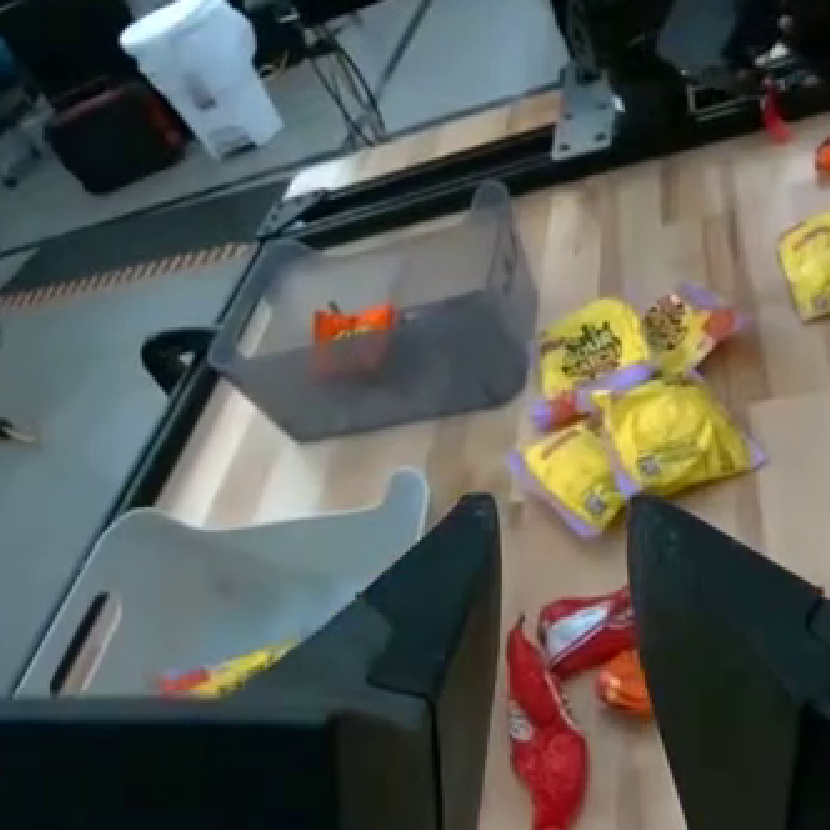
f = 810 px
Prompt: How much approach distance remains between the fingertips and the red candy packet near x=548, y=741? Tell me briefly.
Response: About 16.0 cm.

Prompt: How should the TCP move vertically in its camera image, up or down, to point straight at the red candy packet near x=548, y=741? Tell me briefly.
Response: Down from the camera's view.

